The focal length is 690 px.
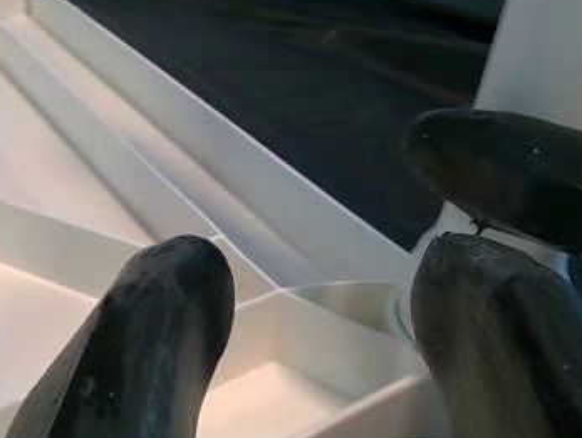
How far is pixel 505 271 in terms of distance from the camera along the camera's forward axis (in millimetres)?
81

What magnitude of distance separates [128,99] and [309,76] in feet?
0.45

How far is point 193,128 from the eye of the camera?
1.116 ft

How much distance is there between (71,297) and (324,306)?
9.2 cm

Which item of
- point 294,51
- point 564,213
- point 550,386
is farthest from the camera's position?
point 294,51

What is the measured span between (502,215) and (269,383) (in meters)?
0.09

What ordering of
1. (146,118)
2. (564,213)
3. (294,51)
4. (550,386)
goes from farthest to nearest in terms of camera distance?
(294,51) → (146,118) → (564,213) → (550,386)

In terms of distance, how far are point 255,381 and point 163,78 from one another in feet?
0.67

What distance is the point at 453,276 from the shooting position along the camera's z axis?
0.294 ft

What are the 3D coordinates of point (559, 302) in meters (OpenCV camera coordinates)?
(0.028, 0.009, 0.073)

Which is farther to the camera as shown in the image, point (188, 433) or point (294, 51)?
point (294, 51)

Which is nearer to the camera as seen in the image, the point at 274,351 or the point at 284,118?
the point at 274,351

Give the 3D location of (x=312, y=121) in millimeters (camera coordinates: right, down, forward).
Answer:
(13, -58, 409)

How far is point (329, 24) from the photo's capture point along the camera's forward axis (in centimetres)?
52.8

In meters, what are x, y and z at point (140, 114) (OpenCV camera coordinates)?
(-0.084, -0.058, 0.373)

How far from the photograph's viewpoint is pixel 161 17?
0.54m

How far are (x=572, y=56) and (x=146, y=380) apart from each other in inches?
6.02

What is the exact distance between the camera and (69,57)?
433mm

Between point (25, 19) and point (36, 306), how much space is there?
12.57 inches

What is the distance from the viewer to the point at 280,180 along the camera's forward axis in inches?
11.41

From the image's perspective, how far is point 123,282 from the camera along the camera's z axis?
0.08m

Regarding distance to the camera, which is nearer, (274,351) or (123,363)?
(123,363)

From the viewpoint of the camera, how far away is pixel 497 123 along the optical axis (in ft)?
0.62
